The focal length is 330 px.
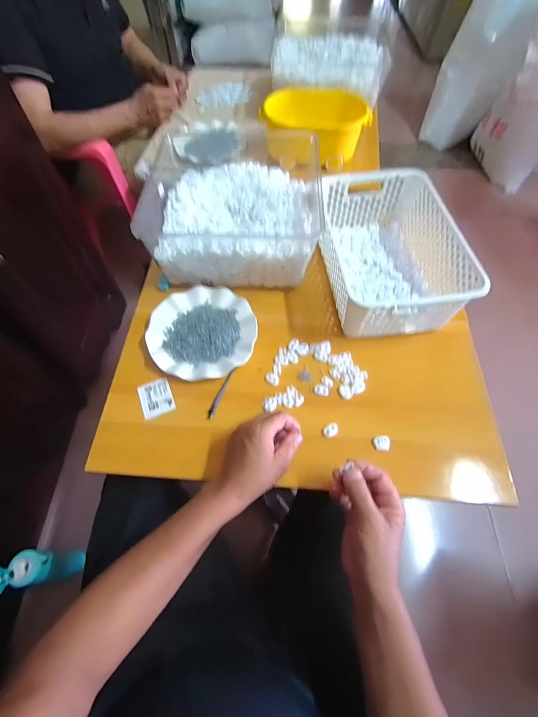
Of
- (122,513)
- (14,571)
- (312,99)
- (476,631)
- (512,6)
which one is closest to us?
(122,513)

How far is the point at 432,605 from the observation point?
0.903 metres

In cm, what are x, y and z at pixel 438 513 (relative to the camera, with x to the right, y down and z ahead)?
(45.9, 42.6, 93.2)

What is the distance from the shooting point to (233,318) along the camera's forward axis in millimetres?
587

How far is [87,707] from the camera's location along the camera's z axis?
0.942ft

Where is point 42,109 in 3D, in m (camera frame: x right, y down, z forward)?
(-0.573, -0.627, 0.818)

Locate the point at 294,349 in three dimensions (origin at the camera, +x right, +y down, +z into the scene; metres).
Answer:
(0.042, -0.016, 0.569)

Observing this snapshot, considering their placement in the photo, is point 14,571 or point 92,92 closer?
point 14,571

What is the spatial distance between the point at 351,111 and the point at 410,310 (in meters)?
0.508

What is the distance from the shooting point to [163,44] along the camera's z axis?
2002 millimetres

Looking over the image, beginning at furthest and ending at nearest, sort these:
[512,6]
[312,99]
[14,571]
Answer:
[512,6], [312,99], [14,571]

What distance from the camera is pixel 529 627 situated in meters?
0.800

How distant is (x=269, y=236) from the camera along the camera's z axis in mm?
590

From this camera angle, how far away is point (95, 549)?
47.4 cm

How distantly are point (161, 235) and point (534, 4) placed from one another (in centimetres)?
172.9

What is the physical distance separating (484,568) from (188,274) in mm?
1014

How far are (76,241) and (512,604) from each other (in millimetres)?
1452

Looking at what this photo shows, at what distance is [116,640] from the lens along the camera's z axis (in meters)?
0.321

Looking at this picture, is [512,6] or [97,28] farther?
[512,6]

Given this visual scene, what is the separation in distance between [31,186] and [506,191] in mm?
1943

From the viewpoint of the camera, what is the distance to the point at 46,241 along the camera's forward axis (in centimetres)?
78.2

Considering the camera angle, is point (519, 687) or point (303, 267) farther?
point (519, 687)

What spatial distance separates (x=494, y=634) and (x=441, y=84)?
2.209m
